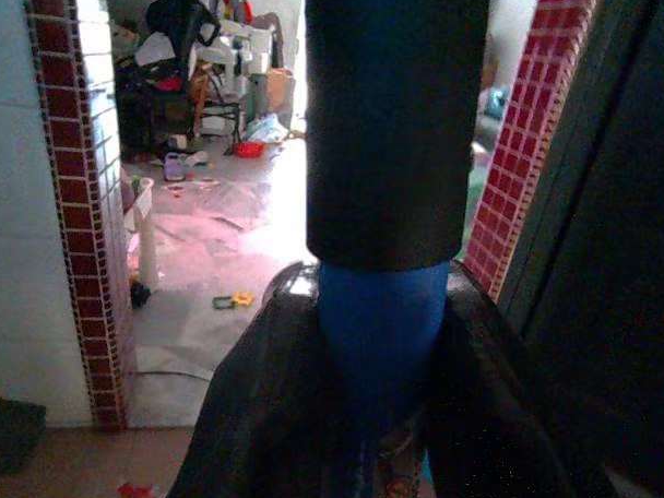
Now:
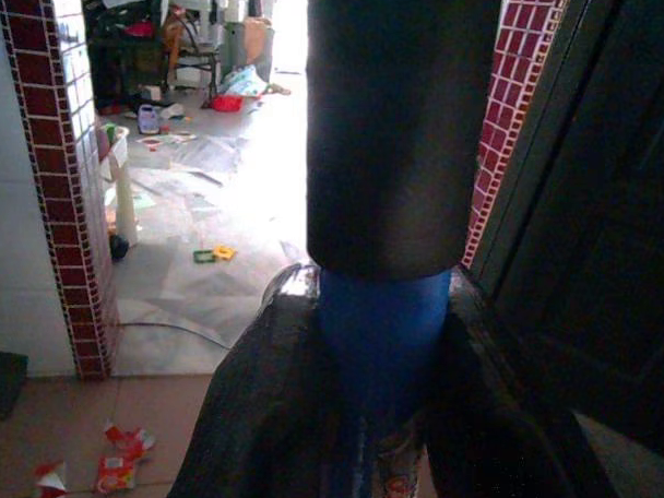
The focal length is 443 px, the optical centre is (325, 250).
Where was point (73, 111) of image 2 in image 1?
[100, 171]
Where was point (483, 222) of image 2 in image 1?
[503, 271]
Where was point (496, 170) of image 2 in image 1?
[515, 219]
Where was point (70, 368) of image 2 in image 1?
[87, 420]
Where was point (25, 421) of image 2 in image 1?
[40, 474]
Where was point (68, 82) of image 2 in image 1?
[96, 144]
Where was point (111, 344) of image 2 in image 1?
[129, 394]
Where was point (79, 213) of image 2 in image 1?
[101, 266]
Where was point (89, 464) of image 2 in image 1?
out of view
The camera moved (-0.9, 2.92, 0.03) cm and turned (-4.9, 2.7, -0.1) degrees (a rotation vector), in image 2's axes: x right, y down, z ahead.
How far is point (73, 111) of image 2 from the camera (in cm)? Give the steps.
Match in image 1: (100, 171)
Lens distortion: small
With the camera's turn undone = (100, 171) rotated by (4.9, -2.7, 0.1) degrees = (68, 128)
Parallax in y = 128 - 111 = 17 px
Pixels from centre = 128 - 250 = -122 px
Depth = (focal length × move down - pixels from centre × move ahead) / parallax = (443 × 2.92 - (-122) × 0.03) / 17 = (1293.56 - (-3.66)) / 17 = 1297.22 / 17 = 76.3 cm
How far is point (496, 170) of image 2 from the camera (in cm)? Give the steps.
Match in image 1: (515, 219)
Lens distortion: small
With the camera's turn undone = (515, 219) rotated by (4.9, -2.7, 0.1) degrees = (493, 182)
Parallax in y = 182 - 170 = 12 px
Pixels from centre = 182 - 250 = -68 px
Depth = (focal length × move down - pixels from centre × move ahead) / parallax = (443 × 2.92 - (-68) × 0.03) / 12 = (1293.56 - (-2.04)) / 12 = 1295.6 / 12 = 108.0 cm
